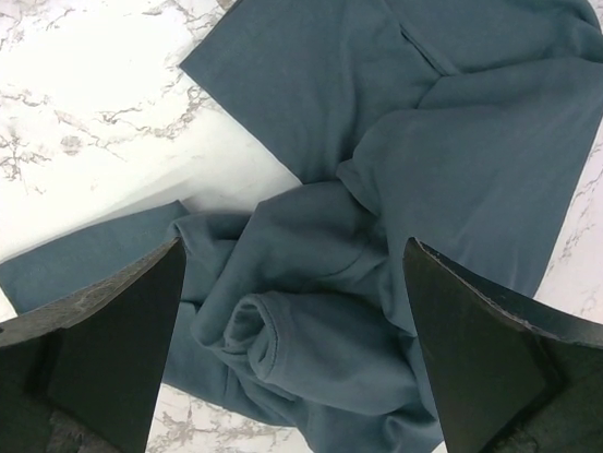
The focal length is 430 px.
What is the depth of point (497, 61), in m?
0.289
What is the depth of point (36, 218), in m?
0.283
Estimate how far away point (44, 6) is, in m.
0.253
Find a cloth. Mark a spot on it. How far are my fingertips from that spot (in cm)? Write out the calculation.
Where the fingertips would meet: pixel (292, 252), depth ~ 14.9 cm
Cloth: pixel (426, 72), depth ~ 28.5 cm
Forward = object depth - fingertip depth = 28.5 - 14.9 = 13.6 cm
Right of the fingertips ~ 8.8 cm
Down from the fingertips ~ -10.2 cm
Total distance = sqrt(forward**2 + right**2 + down**2) = sqrt(13.6**2 + 8.8**2 + (-10.2)**2) = 19.1 cm
